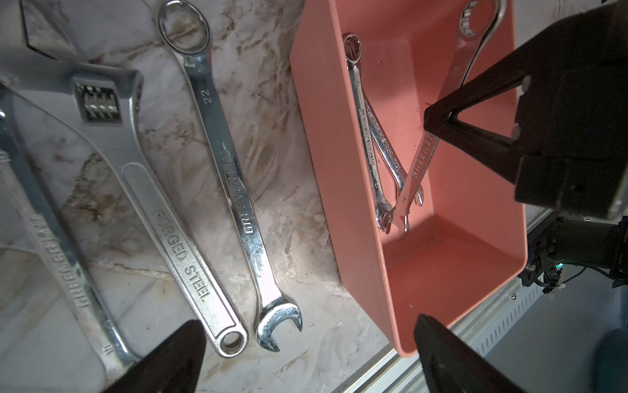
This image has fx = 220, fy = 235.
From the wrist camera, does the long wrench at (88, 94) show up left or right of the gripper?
left

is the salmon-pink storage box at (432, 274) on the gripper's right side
yes

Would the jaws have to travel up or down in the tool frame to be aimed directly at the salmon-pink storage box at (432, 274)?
down

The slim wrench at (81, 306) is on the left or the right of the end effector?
left

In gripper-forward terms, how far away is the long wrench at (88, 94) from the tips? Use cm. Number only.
8.0

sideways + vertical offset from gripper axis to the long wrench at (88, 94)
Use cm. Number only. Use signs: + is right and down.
-13.0, -8.3

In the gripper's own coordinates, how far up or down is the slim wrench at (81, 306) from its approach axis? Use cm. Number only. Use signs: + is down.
3.3

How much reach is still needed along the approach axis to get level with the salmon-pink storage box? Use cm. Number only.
10.1

